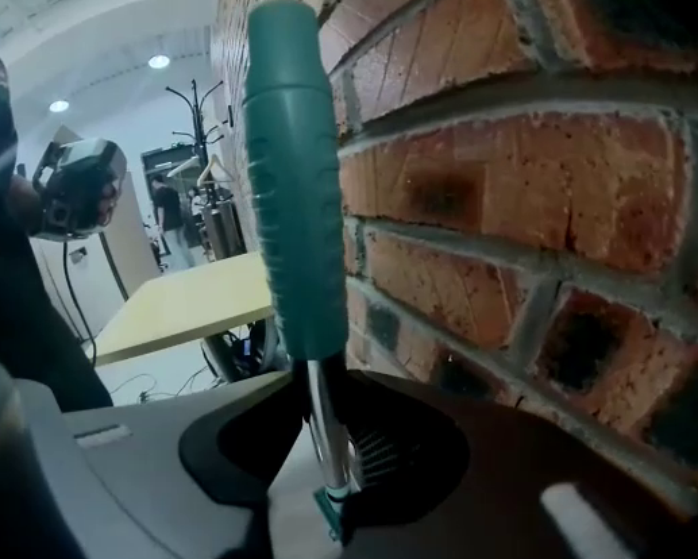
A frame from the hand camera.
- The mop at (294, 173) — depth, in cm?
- Around 6.1 cm.
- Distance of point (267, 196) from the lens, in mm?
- I'd say 64 mm.
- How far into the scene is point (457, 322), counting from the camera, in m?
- It's about 0.110 m away.
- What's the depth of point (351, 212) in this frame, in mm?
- Close to 167 mm.
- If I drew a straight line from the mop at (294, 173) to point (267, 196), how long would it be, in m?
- Somewhere around 0.012 m.
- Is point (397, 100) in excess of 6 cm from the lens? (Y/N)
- Y
